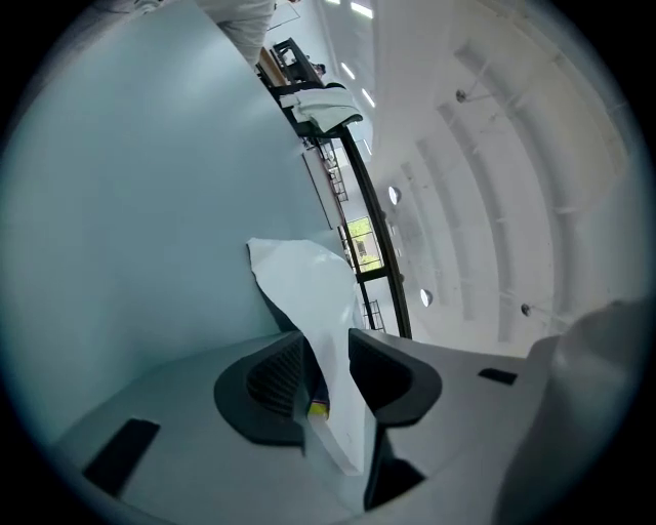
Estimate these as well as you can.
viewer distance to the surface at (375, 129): 3.12 meters
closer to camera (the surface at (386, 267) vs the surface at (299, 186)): The surface at (299, 186)
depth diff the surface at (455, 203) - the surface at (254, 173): 3.13 meters
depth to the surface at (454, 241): 3.74 meters
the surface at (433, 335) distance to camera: 3.98 meters
